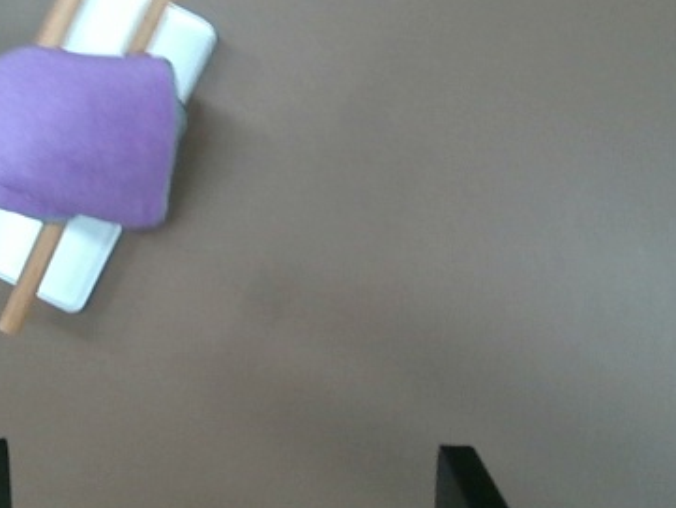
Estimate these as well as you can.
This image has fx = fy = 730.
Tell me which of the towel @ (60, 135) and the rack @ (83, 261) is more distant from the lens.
rack
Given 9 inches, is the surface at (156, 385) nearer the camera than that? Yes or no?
no
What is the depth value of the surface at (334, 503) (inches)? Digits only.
23.1
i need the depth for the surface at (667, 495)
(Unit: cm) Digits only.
61.2
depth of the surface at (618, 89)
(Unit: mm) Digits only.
562
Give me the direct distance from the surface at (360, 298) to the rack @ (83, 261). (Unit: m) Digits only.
0.213
